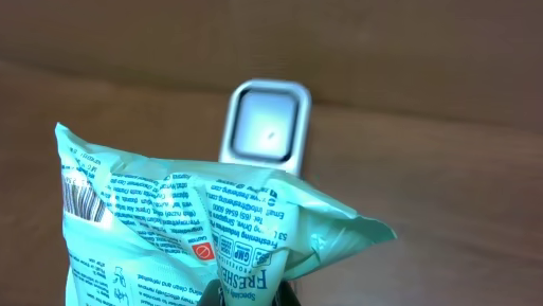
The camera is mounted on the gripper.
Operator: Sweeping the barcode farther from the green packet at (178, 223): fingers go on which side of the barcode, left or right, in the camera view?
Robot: right
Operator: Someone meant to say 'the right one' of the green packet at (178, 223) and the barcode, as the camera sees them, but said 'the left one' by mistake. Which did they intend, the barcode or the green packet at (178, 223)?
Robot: the green packet
